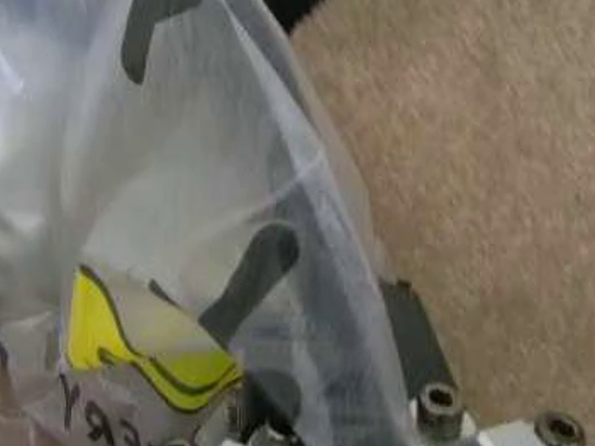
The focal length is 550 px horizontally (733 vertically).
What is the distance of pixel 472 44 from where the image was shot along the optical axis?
41.2 centimetres

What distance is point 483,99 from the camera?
39.7 centimetres

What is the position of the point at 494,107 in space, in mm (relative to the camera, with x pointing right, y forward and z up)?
(134, 392, 58)

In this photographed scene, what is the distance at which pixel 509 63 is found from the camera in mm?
398

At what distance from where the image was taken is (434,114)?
406mm

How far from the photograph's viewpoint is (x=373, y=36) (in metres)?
0.442

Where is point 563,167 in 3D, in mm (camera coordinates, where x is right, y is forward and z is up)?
(168, 363, 26)

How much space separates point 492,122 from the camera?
389mm

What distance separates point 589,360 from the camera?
325 millimetres

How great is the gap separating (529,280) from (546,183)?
5.0 centimetres

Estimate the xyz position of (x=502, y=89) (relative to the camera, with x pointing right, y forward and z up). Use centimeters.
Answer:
(14.0, 39.4, 6.8)

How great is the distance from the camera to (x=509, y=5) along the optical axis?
0.410 m

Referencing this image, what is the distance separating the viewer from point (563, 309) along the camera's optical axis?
1.108 ft

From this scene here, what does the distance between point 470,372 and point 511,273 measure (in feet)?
0.175

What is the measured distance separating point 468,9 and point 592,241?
0.156 metres
